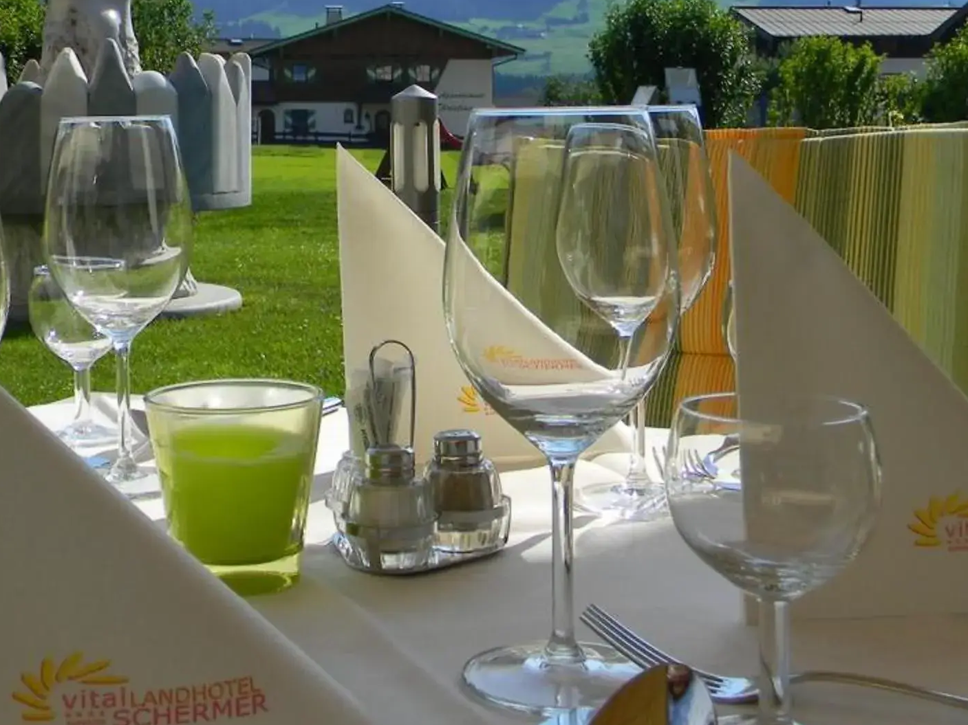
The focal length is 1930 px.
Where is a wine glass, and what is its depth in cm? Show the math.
Position in the image: (553, 335)
Opposite edges: (549, 710), (557, 112)
Apparent size = √((557 - 549)² + (710 - 112)²) = 598 px
True size ≈ 24.3 cm
Distance from the camera = focal length × true size / apparent size = 1930 × 24.3 / 598 = 78.4 cm
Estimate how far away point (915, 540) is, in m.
0.82
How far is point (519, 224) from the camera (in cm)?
78.5
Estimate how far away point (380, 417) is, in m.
0.96
